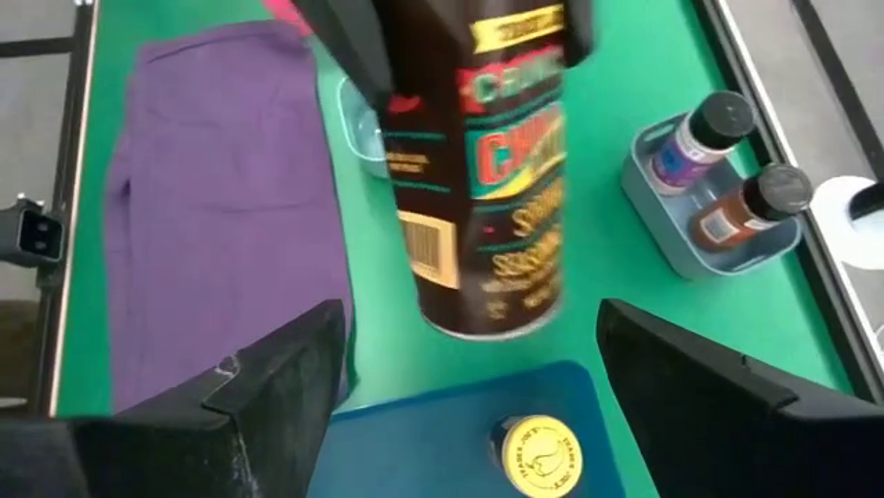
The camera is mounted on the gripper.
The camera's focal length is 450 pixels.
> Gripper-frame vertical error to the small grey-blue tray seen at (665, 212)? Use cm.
Shift 5.7 cm down.
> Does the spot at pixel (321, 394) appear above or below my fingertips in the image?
In the image, the spot at pixel (321, 394) is below the fingertips.
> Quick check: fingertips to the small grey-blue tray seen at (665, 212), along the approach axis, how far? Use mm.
About 293 mm, forward only.
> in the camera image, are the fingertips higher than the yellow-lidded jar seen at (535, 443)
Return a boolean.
True.
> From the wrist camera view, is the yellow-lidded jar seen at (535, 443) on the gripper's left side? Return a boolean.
false
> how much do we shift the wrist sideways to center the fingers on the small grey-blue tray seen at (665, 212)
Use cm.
Roughly 19.1 cm to the right.
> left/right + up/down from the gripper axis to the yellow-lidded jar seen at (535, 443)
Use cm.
Shift 5.1 cm to the right and 16.8 cm down.
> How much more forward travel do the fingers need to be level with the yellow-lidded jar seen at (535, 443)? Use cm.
13.4 cm along the approach axis.
